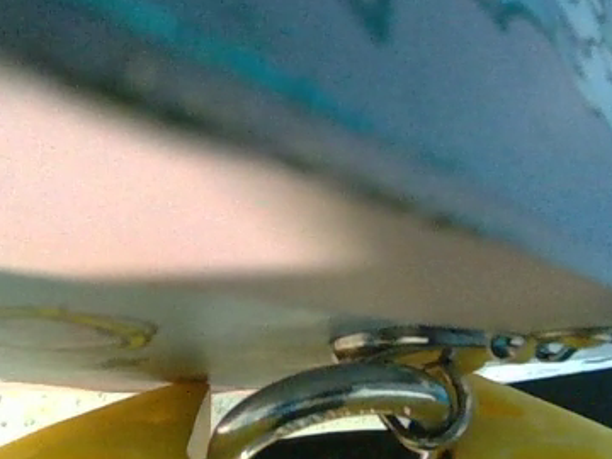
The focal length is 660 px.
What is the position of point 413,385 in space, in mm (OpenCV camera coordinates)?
(10, 15, 64)

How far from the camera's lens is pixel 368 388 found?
6.2 centimetres

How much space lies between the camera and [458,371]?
0.229 feet

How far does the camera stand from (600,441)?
7.3 centimetres

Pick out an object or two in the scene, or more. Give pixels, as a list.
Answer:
- small metal hasp (514, 344)

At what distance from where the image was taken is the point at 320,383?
0.062 metres

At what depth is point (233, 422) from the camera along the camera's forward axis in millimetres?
64

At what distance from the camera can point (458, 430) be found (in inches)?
2.74

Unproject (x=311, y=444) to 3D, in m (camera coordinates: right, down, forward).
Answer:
(0.001, 0.023, 0.075)

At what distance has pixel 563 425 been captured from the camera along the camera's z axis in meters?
0.076

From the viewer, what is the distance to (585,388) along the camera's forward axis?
0.642m
